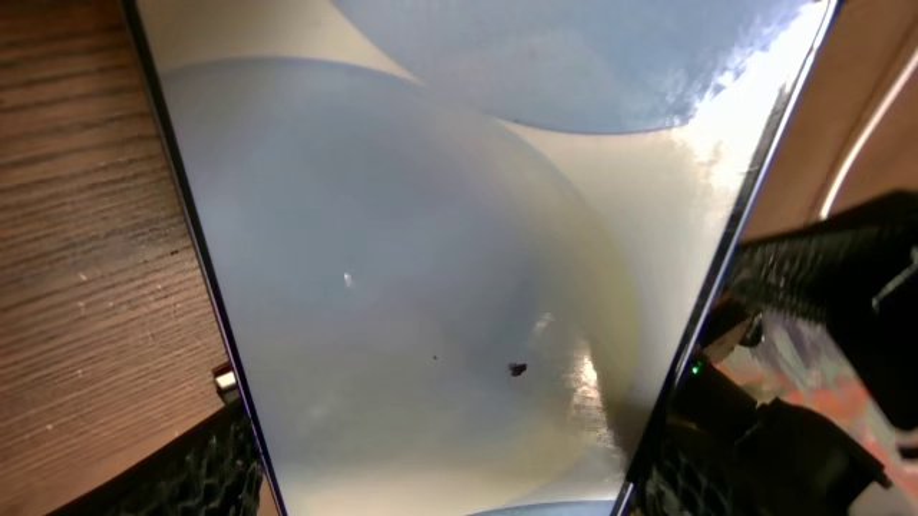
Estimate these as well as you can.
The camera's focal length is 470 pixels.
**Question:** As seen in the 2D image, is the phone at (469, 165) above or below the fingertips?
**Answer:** above

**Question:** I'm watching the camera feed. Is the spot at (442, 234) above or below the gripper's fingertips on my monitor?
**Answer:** above

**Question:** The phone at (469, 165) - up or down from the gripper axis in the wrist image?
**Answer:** up

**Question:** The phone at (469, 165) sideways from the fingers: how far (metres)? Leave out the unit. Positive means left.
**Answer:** -0.002

